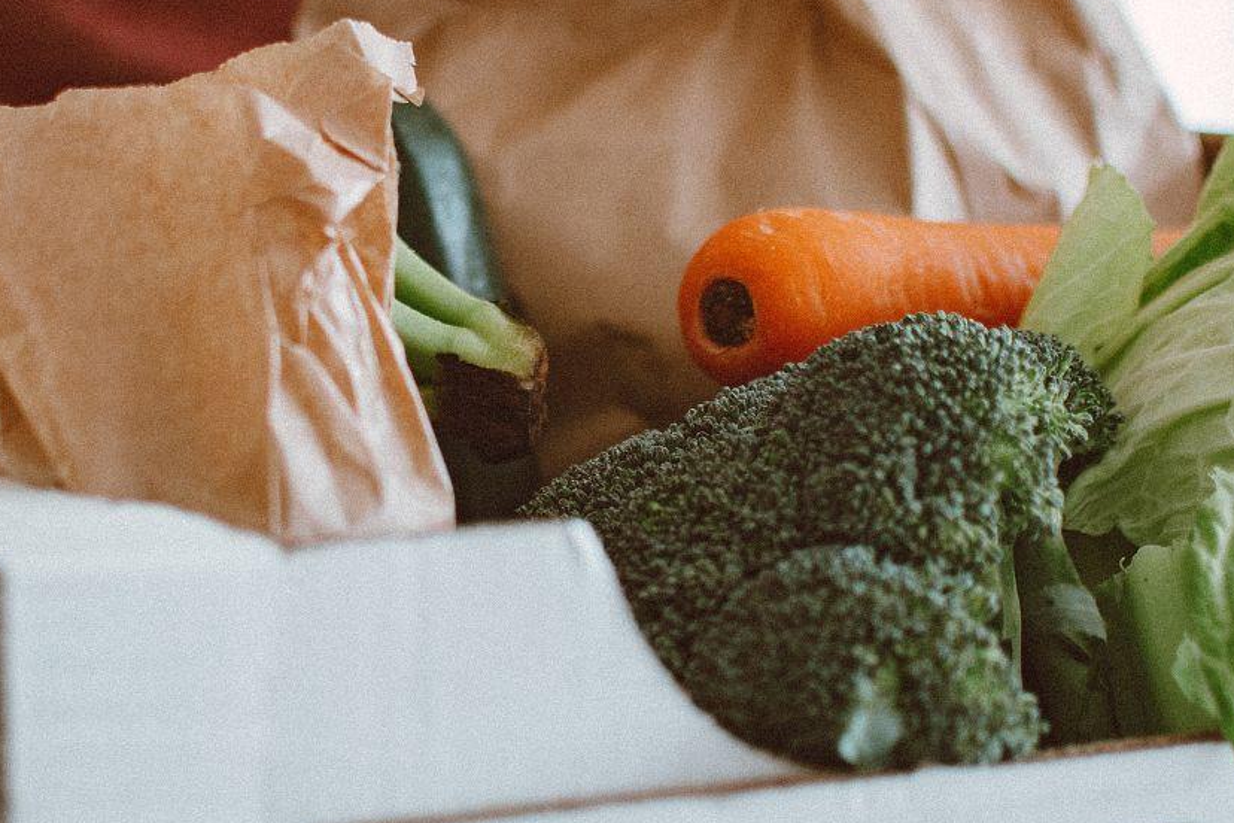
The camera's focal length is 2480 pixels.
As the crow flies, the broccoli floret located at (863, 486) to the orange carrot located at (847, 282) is 0.25m.
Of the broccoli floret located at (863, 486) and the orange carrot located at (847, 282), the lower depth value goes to the broccoli floret.
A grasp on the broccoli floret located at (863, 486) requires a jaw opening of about 0.12m.
